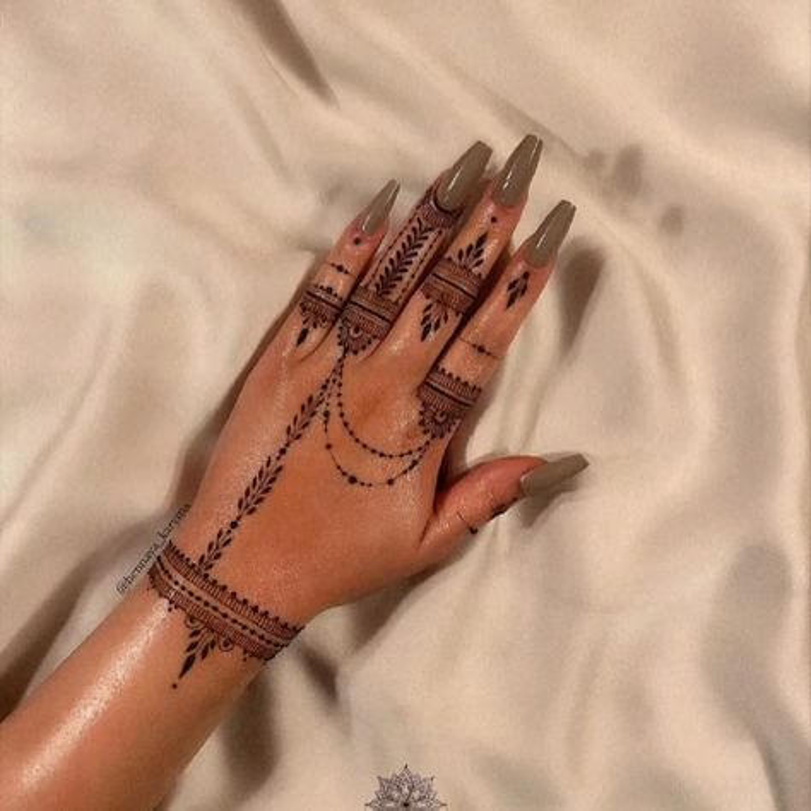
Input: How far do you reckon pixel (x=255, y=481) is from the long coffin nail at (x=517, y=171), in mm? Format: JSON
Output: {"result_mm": 153}
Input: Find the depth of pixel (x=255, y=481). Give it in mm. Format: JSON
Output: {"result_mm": 722}
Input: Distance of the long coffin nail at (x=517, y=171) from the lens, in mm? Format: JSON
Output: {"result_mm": 711}
